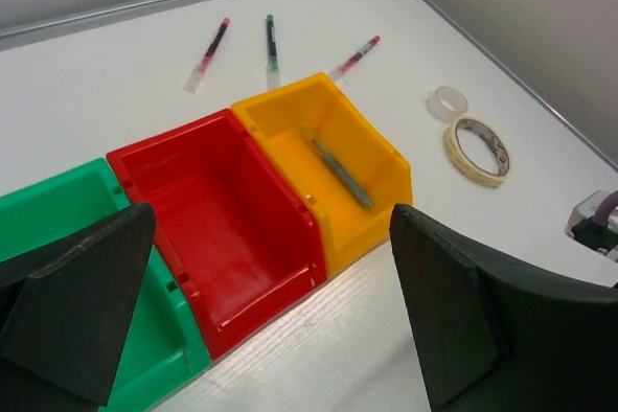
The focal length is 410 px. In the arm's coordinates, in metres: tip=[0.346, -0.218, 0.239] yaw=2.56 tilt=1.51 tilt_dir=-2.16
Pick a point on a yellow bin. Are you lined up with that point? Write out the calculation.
Yellow bin: pixel (302, 111)
Where the gripper would land, going straight down: (223, 338)
Error right in the image ≈ 0.069 m
Error up in the image ≈ 0.250 m
Image right, in the arm's axes = (cos(yaw), sin(yaw)) = (cos(2.56), sin(2.56)) = (-0.836, 0.549)
Image up, in the arm's axes = (-sin(yaw), cos(yaw)) = (-0.549, -0.836)
Move = error right × image right + error up × image up = 0.069 × (-0.836, 0.549) + 0.250 × (-0.549, -0.836) = (-0.195, -0.171) m
Target = tip + move = (0.346, -0.218) + (-0.195, -0.171) = (0.151, -0.389) m
Length of the move = √((-0.195)² + (-0.171)²) = 0.259 m
Lined up (within 0.02 m)? 0.259 ≥ 0.02, so no
